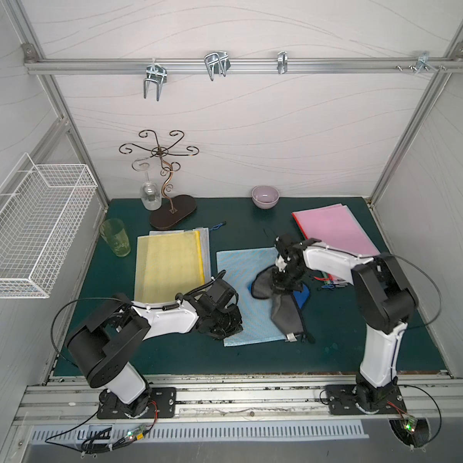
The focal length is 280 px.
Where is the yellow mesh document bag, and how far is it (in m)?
(168, 266), 1.023 m
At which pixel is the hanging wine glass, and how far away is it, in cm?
(151, 198), 95.3 cm
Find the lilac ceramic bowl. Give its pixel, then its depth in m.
(263, 197), 1.214 m
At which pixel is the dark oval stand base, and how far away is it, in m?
(172, 212), 1.182 m
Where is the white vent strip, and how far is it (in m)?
(308, 428), 0.716 m
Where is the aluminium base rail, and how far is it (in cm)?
(210, 398), 76.3 cm
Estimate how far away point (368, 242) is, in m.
1.103
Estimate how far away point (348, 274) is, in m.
0.582
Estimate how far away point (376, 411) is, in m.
0.729
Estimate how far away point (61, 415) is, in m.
0.736
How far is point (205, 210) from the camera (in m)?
1.227
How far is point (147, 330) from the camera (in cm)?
46.2
